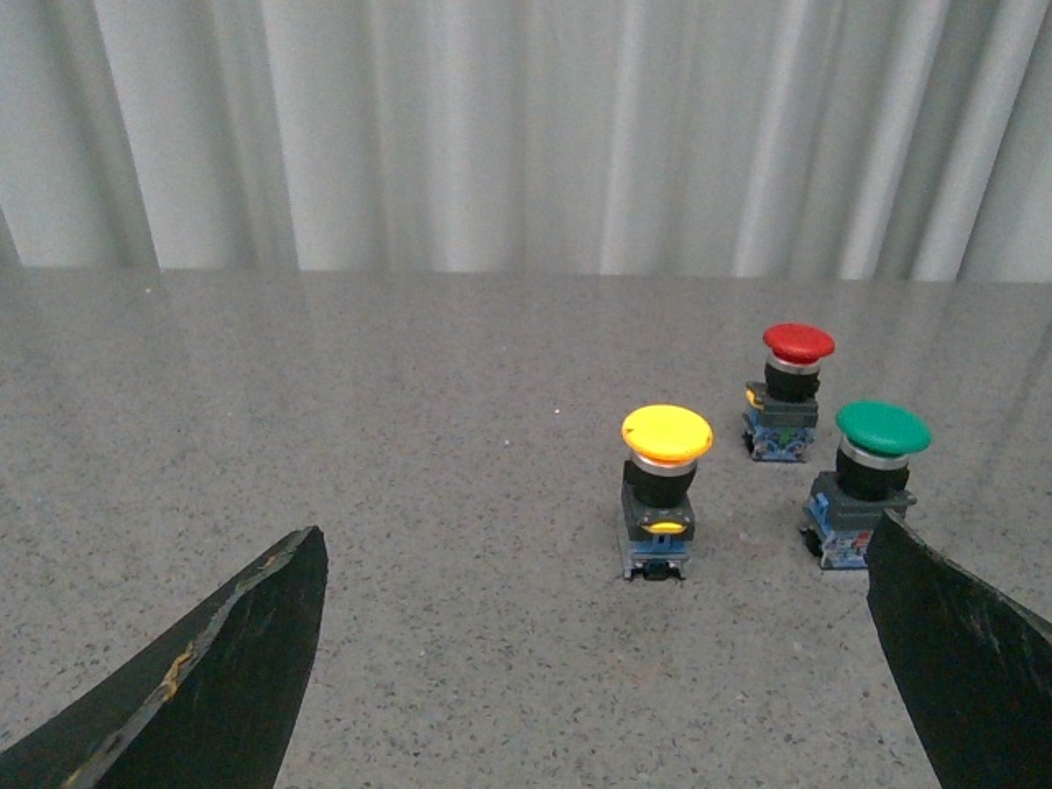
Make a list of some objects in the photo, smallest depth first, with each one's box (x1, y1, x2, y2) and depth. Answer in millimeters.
yellow push button: [621, 404, 713, 464]; 278 mm
green push button: [837, 401, 930, 457]; 281 mm
red push button: [763, 324, 835, 367]; 356 mm

